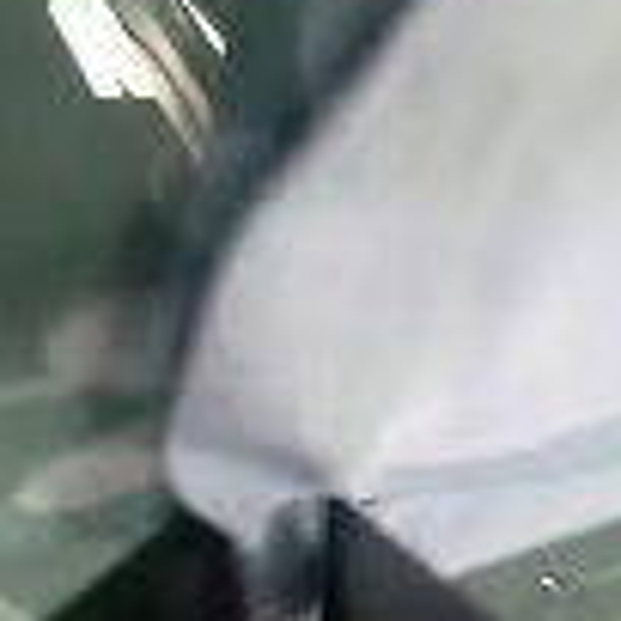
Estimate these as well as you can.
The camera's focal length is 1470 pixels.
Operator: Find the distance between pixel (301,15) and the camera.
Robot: roughly 13.7cm
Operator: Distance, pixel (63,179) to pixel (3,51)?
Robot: roughly 1.7cm
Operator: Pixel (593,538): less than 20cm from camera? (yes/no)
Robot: no
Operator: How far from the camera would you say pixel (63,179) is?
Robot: roughly 13.5cm
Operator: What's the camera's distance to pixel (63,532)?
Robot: roughly 17.5cm
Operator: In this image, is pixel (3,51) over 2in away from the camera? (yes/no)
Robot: yes
